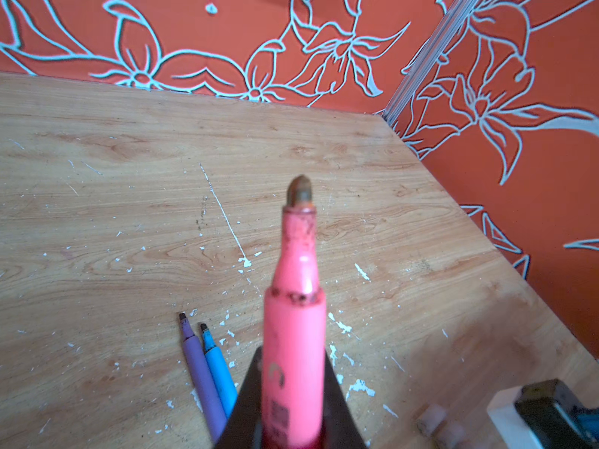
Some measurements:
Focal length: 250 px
Q1. Compared with the blue pen at (217, 369), is the pink pen at (295, 341) closer to the camera?
[A] No [B] Yes
A1. B

Q2. please estimate depth for the point at (228, 255)
[A] 8.2 inches [B] 12.5 inches
A2. B

Q3. The point at (584, 415) is how far from the camera?
[A] 16.4 inches [B] 25.7 inches [C] 6.7 inches [D] 10.5 inches
A3. C

Q4. Estimate, in the real 3D scene, the distance from the pink pen at (295, 341) to the blue pen at (217, 369).
[A] 17.1 inches [B] 8.7 inches [C] 2.2 inches [D] 4.4 inches
A4. B

Q5. Let me check the distance from the point at (110, 157) to the point at (584, 415).
[A] 35.8 inches [B] 64.1 inches [C] 11.2 inches [D] 20.0 inches
A5. D

Q6. If I'm looking through this camera, how far away is the point at (211, 417)?
[A] 3.0 inches [B] 5.1 inches [C] 14.2 inches [D] 8.5 inches
A6. D

Q7. Please report the distance between the lens and the point at (110, 157).
[A] 59.2 inches [B] 35.8 inches [C] 13.1 inches [D] 21.6 inches
A7. C

Q8. Which is the more faraway one, the point at (431, 332) or the point at (513, 128)?
[A] the point at (513, 128) [B] the point at (431, 332)
A8. A

